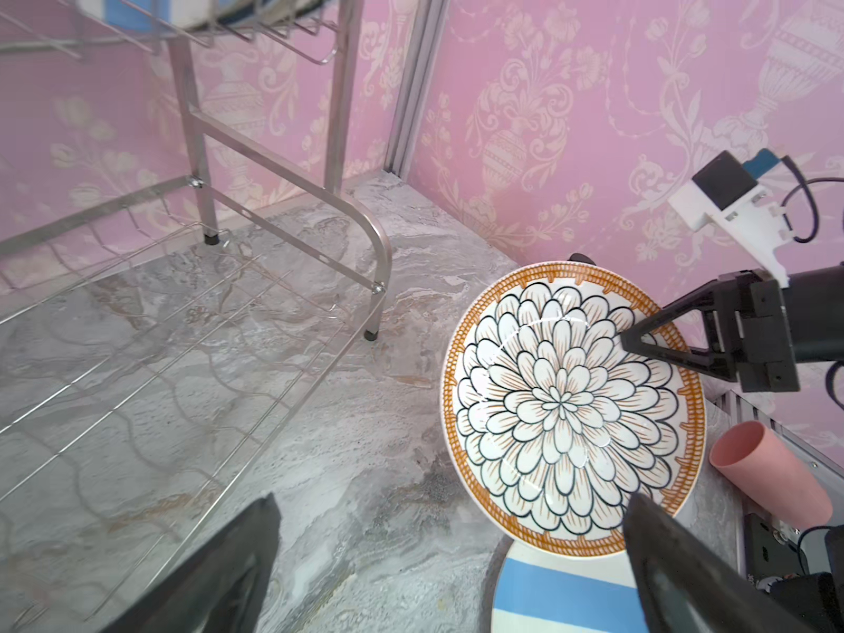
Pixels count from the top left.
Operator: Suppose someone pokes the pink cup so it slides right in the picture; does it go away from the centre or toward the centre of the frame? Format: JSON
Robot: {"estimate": "away from the centre"}
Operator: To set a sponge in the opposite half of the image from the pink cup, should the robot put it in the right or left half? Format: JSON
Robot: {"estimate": "left"}
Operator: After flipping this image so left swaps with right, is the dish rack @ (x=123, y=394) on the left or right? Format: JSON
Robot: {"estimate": "right"}
